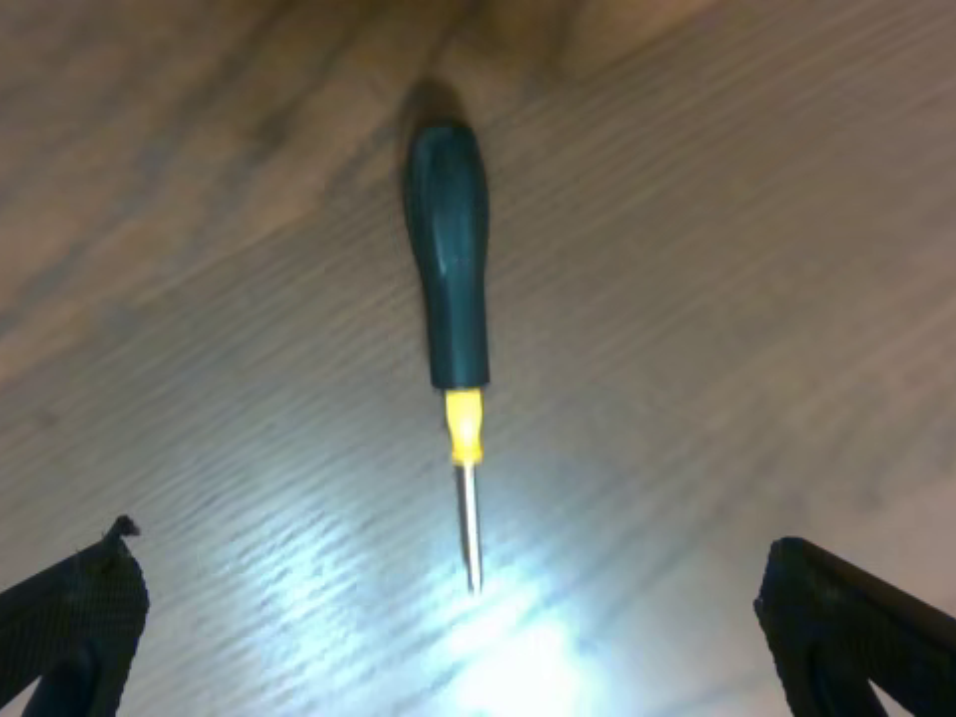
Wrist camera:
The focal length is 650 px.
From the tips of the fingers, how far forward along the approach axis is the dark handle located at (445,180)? ~107 millimeters.
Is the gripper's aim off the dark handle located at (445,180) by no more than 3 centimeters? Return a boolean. False
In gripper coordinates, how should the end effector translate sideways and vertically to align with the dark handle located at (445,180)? Left: 1 millimeter and up: 42 millimeters.
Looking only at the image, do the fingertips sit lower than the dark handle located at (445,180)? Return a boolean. True.
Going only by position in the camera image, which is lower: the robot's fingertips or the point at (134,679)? In the camera image, the point at (134,679) appears lower than the robot's fingertips.
